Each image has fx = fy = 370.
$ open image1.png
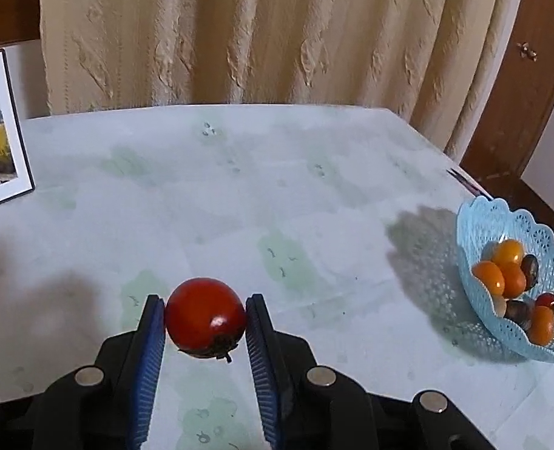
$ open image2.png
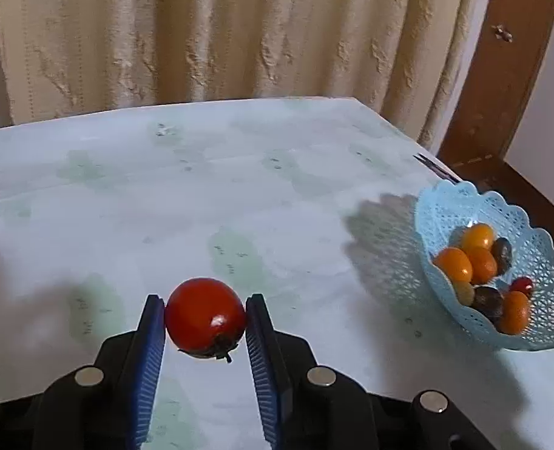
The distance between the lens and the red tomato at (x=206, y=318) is 11.2 cm.
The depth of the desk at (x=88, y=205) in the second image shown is 31.8 cm.
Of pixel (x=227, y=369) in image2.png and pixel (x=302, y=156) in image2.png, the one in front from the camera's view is pixel (x=227, y=369) in image2.png.
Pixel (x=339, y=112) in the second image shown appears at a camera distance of 58.9 cm.
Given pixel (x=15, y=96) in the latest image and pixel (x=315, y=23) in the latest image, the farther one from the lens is pixel (x=315, y=23) in the latest image.
